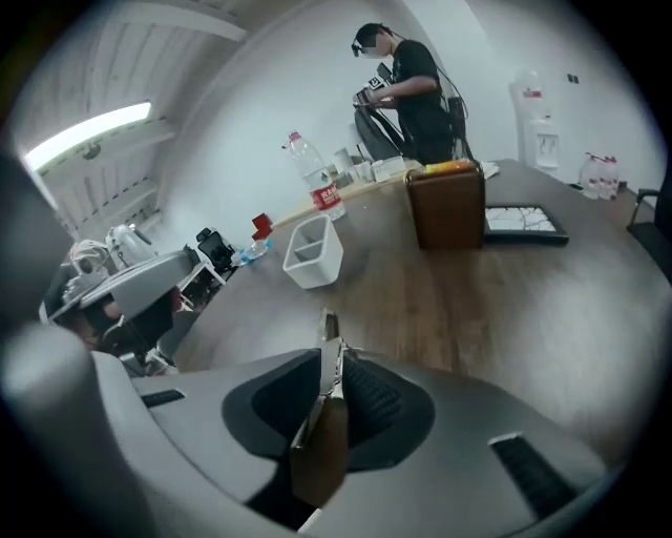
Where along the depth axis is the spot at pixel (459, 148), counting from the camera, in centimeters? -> About 65.0 cm
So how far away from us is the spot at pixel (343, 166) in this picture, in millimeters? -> About 1050 mm
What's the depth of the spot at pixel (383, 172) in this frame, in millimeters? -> About 645 mm
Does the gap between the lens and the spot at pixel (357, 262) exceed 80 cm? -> Nope
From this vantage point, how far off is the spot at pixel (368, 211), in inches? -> About 18.6 in
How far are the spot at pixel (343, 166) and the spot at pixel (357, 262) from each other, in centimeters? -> About 104.7 cm
